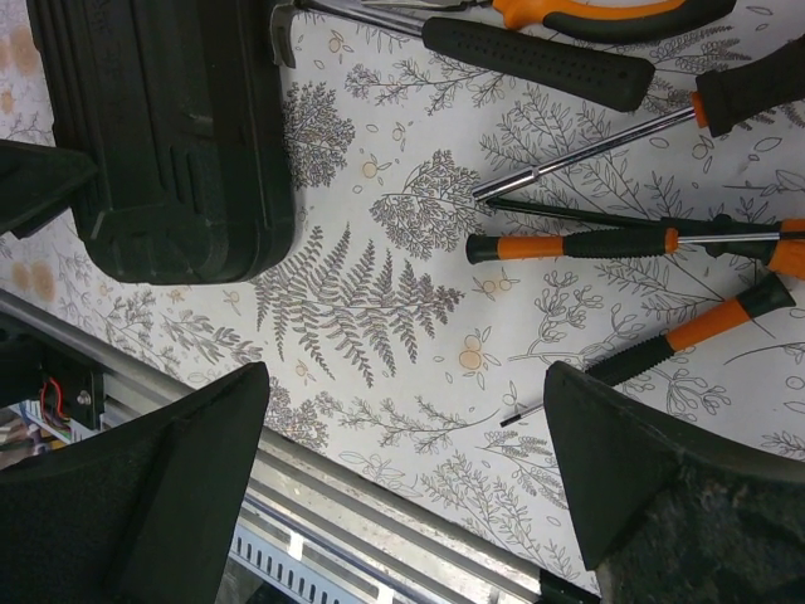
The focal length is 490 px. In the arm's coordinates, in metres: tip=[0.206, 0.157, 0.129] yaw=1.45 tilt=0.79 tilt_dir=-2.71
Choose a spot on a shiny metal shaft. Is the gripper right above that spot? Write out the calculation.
Shiny metal shaft: pixel (491, 189)
Spot straight below the gripper: (520, 297)
Gap right in the picture ≈ -0.017 m
Gap up in the picture ≈ 0.054 m
Picture right, in the arm's axes = (cos(yaw), sin(yaw)) = (cos(1.45), sin(1.45)) = (0.121, 0.993)
Picture up, in the arm's axes = (-sin(yaw), cos(yaw)) = (-0.993, 0.121)
Move = gap right × picture right + gap up × picture up = -0.017 × (0.121, 0.993) + 0.054 × (-0.993, 0.121) = (-0.056, -0.010) m
Target = tip + move = (0.206, 0.157) + (-0.056, -0.010) = (0.150, 0.147) m
Length of the move = √((-0.056)² + (-0.010)²) = 0.057 m
Lined up (within 0.02 m)? 0.057 ≥ 0.02, so no
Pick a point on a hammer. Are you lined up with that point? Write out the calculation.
Hammer: pixel (613, 81)
Spot straight below the gripper: (520, 297)
Gap right in the picture ≈ 0.039 m
Gap up in the picture ≈ 0.097 m
Picture right, in the arm's axes = (cos(yaw), sin(yaw)) = (cos(1.45), sin(1.45)) = (0.121, 0.993)
Picture up, in the arm's axes = (-sin(yaw), cos(yaw)) = (-0.993, 0.121)
Move = gap right × picture right + gap up × picture up = 0.039 × (0.121, 0.993) + 0.097 × (-0.993, 0.121) = (-0.092, 0.050) m
Target = tip + move = (0.206, 0.157) + (-0.092, 0.050) = (0.114, 0.207) m
Length of the move = √((-0.092)² + 0.050²) = 0.105 m
Lined up (within 0.02 m)? 0.105 ≥ 0.02, so no
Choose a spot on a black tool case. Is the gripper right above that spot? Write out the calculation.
Black tool case: pixel (166, 91)
Spot straight below the gripper: (520, 297)
Gap right in the picture ≈ -0.173 m
Gap up in the picture ≈ 0.106 m
Picture right, in the arm's axes = (cos(yaw), sin(yaw)) = (cos(1.45), sin(1.45)) = (0.121, 0.993)
Picture up, in the arm's axes = (-sin(yaw), cos(yaw)) = (-0.993, 0.121)
Move = gap right × picture right + gap up × picture up = -0.173 × (0.121, 0.993) + 0.106 × (-0.993, 0.121) = (-0.126, -0.159) m
Target = tip + move = (0.206, 0.157) + (-0.126, -0.159) = (0.080, -0.002) m
Length of the move = √((-0.126)² + (-0.159)²) = 0.203 m
Lined up (within 0.02 m)? 0.203 ≥ 0.02, so no
